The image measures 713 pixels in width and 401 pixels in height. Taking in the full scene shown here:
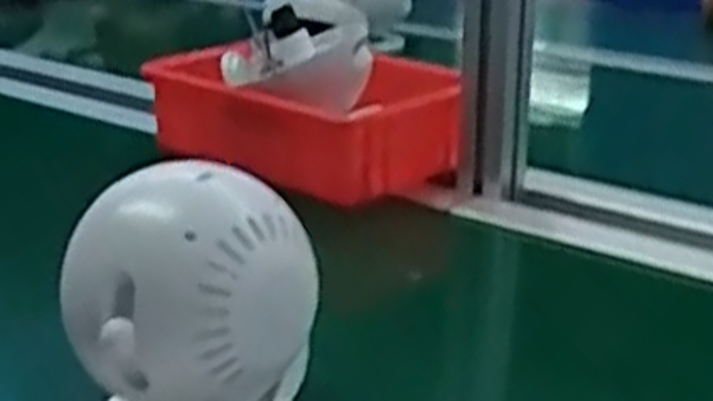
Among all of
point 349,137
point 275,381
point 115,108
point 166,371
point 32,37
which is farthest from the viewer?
point 32,37

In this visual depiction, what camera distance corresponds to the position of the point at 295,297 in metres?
0.518

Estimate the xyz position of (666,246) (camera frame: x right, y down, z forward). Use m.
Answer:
(0.245, 0.037, 0.911)

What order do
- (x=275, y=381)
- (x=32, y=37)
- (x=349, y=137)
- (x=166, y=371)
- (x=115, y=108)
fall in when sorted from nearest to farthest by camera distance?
(x=166, y=371), (x=275, y=381), (x=349, y=137), (x=115, y=108), (x=32, y=37)

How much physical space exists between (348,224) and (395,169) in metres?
0.059

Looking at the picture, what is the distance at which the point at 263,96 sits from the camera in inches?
34.16

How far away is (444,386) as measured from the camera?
929mm

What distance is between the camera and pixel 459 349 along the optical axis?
921mm

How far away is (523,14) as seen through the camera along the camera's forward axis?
0.843 m

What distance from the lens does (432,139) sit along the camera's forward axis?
865 mm

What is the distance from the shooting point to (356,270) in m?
0.866

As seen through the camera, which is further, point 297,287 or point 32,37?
point 32,37

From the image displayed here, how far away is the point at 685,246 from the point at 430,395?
23.4 centimetres

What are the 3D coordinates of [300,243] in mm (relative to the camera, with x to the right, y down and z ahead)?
(-25, 19, 518)

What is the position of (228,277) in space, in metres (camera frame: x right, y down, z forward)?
(-0.054, 0.032, 0.487)

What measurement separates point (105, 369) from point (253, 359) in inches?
2.55

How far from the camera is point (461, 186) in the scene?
2.868ft

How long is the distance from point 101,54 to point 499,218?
1.096m

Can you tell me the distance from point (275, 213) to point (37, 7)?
1.187m

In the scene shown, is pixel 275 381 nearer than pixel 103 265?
No

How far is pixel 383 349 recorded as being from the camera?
0.902m

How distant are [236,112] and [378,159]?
11.2 centimetres

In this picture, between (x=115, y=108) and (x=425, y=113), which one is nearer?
(x=425, y=113)
